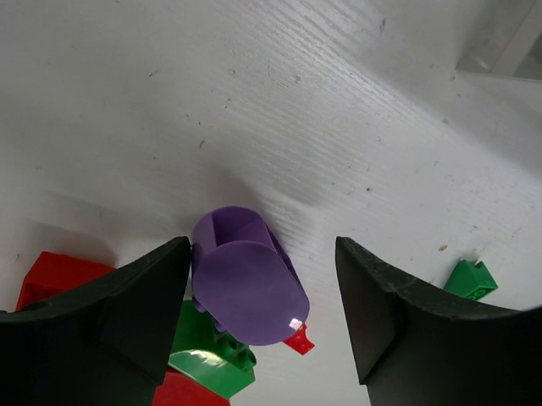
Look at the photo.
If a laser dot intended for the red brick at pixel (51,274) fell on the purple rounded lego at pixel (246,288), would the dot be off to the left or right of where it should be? right
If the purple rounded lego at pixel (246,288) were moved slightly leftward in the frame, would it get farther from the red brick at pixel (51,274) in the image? no
